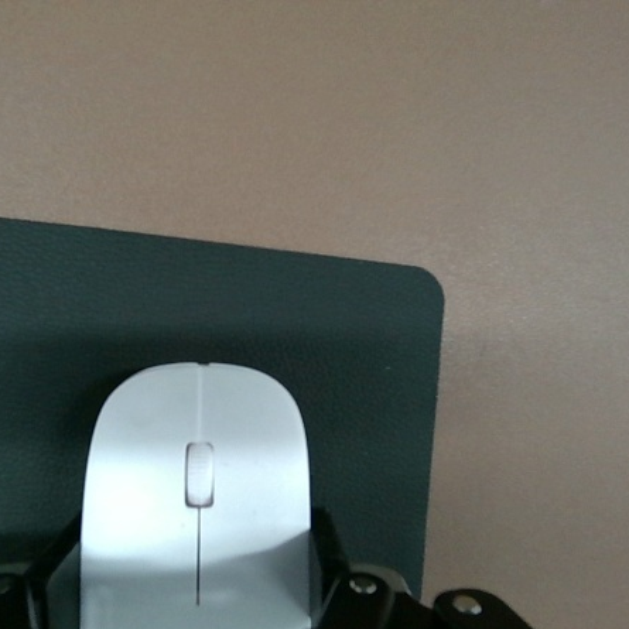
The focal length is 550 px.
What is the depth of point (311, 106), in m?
0.17
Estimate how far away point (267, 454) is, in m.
0.13
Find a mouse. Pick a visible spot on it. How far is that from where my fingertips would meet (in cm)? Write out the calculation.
Where the fingertips would meet: at (201, 552), depth ≈ 16.4 cm
Mouse: at (195, 505), depth ≈ 12.8 cm
Ahead = object depth - fingertip depth = 12.8 - 16.4 = -3.6 cm
Right of the fingertips ≈ 0.1 cm
Down from the fingertips ≈ -2.5 cm
Straight-line distance = √(ahead² + right² + down²) = √((-3.6)² + 0.1² + (-2.5)²) = 4.4 cm
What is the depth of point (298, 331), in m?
0.17
